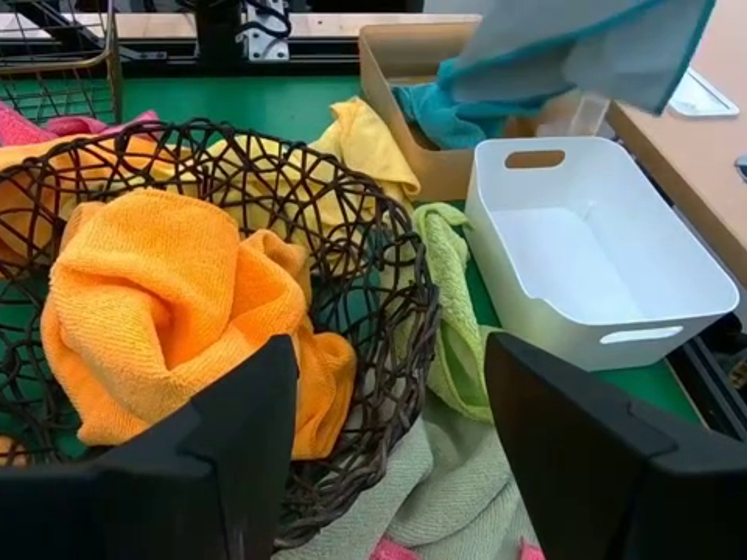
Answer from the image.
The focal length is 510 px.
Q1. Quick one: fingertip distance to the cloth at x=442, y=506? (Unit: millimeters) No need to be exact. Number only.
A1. 196

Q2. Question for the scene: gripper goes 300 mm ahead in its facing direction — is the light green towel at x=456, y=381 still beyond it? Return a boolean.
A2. false

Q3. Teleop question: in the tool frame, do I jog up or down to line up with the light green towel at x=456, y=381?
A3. down

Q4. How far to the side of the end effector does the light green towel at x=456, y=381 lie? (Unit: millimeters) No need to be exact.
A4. 57 right

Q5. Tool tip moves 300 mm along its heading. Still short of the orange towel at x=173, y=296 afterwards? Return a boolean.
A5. false

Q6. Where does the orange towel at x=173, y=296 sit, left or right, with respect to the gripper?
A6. left

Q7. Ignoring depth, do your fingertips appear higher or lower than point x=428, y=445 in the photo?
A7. higher

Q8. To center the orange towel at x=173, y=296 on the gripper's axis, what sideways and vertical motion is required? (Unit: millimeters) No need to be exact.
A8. 92 left and 39 down

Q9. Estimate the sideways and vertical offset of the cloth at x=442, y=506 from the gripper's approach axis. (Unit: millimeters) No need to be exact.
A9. 44 right and 153 down

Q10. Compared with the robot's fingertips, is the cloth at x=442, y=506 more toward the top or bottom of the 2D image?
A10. bottom

